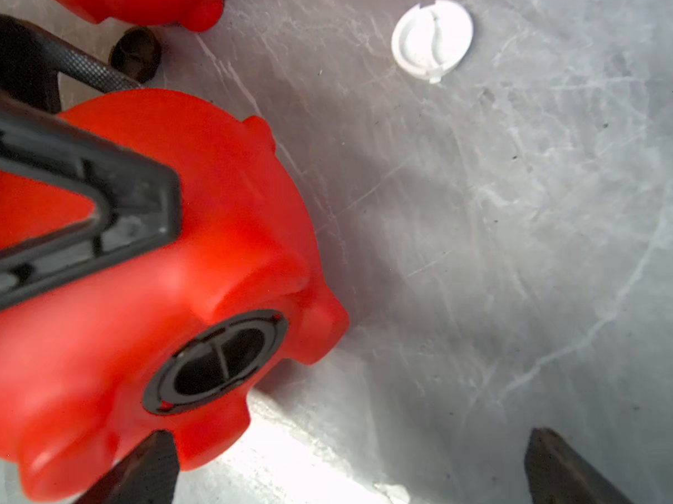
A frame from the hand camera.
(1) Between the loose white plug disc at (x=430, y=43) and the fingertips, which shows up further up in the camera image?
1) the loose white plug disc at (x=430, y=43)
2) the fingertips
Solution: 1) the loose white plug disc at (x=430, y=43)
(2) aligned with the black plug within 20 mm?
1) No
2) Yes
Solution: 1) No
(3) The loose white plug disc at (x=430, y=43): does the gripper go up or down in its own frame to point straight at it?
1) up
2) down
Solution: 1) up
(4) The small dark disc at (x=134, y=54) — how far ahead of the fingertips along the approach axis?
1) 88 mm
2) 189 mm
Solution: 2) 189 mm
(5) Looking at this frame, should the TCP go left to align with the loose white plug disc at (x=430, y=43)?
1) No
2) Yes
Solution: 1) No
